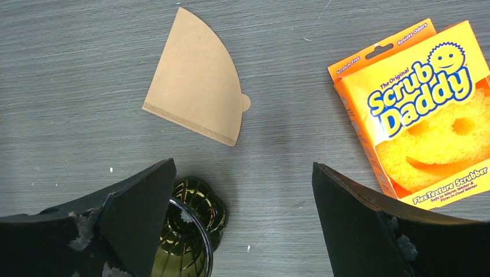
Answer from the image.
Q1. If I tell the robot to shift its gripper rightward in the camera frame, will that help it reach the brown paper coffee filter?
A1. no

Q2. If the wrist camera were remounted upside down, on which side of the gripper would the brown paper coffee filter show up in its photos, right or left?
A2. right

